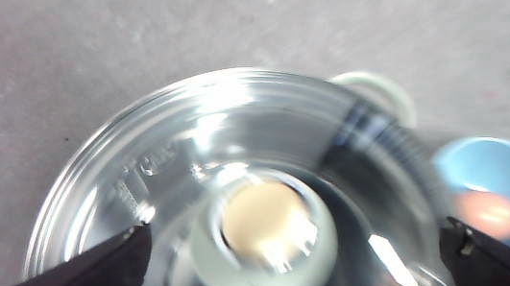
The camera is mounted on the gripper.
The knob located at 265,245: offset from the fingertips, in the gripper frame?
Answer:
left: 0.6 inches / down: 1.5 inches / forward: 2.0 inches
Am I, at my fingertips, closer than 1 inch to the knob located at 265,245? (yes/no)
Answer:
no
